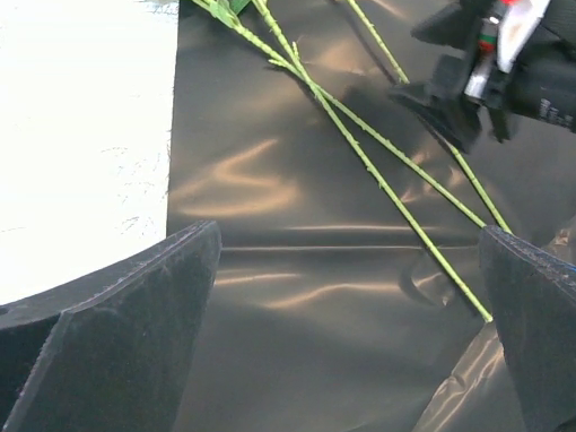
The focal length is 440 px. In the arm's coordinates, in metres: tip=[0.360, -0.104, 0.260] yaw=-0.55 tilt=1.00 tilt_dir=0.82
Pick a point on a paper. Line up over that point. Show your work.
Paper: at (87, 50)
Where the gripper would land: (268, 225)
Error right in the image ≈ -0.143 m
Error up in the image ≈ 0.136 m
Image right, in the arm's axes = (cos(yaw), sin(yaw)) = (cos(-0.55), sin(-0.55)) = (0.853, -0.523)
Image up, in the arm's axes = (-sin(yaw), cos(yaw)) = (0.523, 0.853)
Move = error right × image right + error up × image up = -0.143 × (0.853, -0.523) + 0.136 × (0.523, 0.853) = (-0.051, 0.191) m
New position = tip + move = (0.360, -0.104) + (-0.051, 0.191) = (0.309, 0.087) m
Length of the move = √((-0.051)² + 0.191²) = 0.198 m
Lined up to begin with (within 0.02 m)? 0.198 ≥ 0.02, so no
